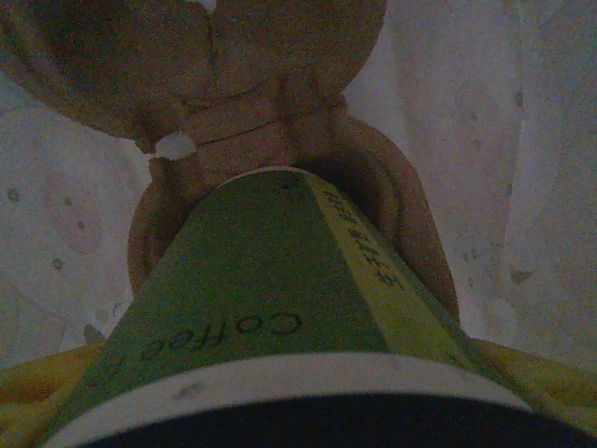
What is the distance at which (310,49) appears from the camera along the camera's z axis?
128 millimetres

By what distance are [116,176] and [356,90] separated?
0.107 m

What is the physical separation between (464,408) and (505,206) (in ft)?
0.447

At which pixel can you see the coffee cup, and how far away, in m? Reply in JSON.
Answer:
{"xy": [271, 309], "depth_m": 0.059}

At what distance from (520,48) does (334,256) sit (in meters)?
0.113

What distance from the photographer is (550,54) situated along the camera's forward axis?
0.426ft

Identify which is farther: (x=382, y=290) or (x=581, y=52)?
(x=581, y=52)

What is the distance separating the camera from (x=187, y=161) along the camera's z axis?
0.431 ft

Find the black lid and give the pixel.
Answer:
(307, 430)

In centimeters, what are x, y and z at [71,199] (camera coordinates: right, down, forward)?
(-10.1, -1.1, 16.3)

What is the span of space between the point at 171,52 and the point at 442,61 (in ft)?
0.318

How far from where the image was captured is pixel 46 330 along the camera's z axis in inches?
7.88

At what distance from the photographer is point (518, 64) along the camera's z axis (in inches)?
5.19

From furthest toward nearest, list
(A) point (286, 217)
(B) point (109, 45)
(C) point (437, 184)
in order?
(C) point (437, 184) > (B) point (109, 45) > (A) point (286, 217)

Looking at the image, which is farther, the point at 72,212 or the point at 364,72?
the point at 72,212

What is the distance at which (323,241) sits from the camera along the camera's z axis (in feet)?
0.268

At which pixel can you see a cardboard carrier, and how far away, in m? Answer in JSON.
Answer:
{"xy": [233, 85], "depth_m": 0.133}

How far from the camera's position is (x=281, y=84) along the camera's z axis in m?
0.132

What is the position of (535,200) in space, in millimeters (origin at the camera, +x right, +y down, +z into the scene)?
(102, -10, 155)

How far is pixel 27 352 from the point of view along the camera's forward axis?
0.207 meters
